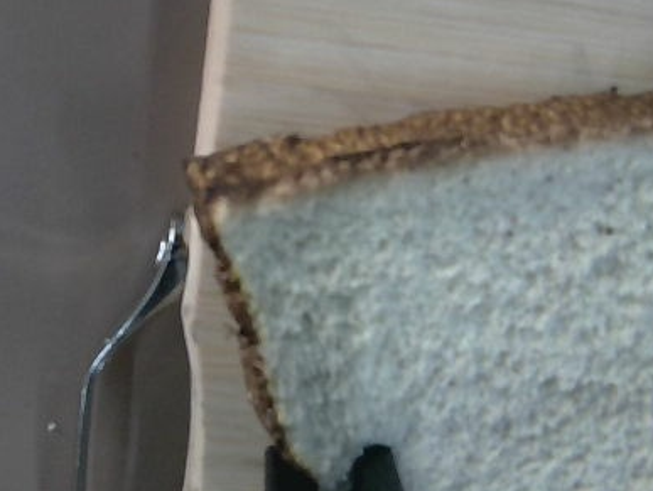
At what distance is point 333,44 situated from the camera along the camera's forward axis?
0.130 meters

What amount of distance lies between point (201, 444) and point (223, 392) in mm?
13

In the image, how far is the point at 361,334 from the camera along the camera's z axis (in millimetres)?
133

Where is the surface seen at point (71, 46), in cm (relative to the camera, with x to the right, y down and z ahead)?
(-4.4, -3.5, 13.2)

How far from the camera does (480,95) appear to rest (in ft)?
0.455

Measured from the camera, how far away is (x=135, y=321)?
0.155 m

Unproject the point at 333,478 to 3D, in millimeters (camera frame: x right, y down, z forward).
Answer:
(1, 41, 141)

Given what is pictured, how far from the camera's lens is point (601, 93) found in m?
0.142

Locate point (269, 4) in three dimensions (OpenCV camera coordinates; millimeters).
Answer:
(-9, -39, 125)

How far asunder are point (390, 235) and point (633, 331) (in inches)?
1.99

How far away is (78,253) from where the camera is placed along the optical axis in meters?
0.148

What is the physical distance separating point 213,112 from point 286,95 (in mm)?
13

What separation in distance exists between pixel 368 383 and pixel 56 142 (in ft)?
0.231

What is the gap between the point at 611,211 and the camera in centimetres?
13.4

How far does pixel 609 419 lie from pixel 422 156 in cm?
6.5

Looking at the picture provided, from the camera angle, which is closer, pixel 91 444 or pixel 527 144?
pixel 527 144

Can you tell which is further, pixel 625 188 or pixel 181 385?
pixel 181 385

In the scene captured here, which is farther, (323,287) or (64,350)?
(64,350)

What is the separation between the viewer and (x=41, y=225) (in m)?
0.144

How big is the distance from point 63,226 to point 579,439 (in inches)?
4.12

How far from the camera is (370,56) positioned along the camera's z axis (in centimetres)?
13.2
